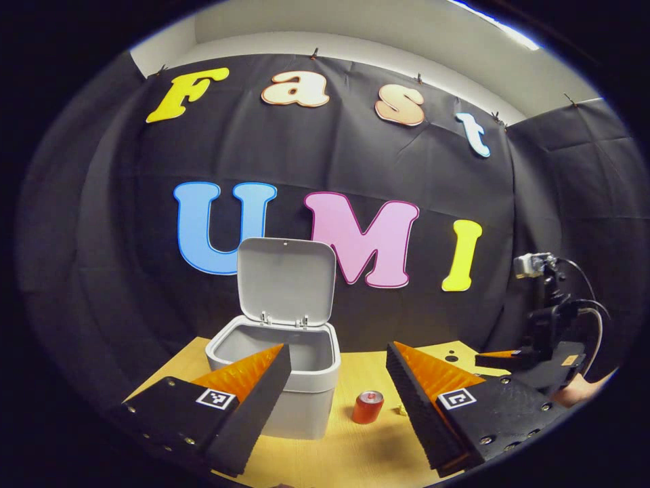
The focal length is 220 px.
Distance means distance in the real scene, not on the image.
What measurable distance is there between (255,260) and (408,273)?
19.30 inches

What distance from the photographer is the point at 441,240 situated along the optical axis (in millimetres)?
665

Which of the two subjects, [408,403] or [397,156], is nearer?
[408,403]

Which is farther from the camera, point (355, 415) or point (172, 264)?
point (172, 264)

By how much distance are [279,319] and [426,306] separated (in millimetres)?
540

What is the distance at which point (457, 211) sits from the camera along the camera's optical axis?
663 millimetres

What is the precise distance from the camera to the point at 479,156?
0.657 metres

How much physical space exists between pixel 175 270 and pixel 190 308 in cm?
16.0

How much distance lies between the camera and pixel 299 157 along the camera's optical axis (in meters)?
0.618

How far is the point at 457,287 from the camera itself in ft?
2.255

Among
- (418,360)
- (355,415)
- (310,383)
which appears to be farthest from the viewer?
(355,415)

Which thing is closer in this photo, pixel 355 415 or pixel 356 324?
pixel 355 415

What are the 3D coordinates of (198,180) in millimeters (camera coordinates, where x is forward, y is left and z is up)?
(581, 405, 231)

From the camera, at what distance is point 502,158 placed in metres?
0.665

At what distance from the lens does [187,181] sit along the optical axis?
1.886 ft

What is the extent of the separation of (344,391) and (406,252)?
528 mm

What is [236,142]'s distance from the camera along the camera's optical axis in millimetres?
590

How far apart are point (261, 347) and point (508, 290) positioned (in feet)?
3.386

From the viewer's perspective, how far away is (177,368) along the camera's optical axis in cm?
45.1

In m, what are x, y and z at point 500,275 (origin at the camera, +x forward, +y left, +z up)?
(0.702, -0.757, -0.148)

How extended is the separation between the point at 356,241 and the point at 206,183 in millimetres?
515

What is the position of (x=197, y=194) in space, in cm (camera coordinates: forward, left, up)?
(58.1, 40.2, 17.7)

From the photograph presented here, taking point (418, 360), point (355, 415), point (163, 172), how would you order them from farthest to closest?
point (163, 172) > point (355, 415) > point (418, 360)
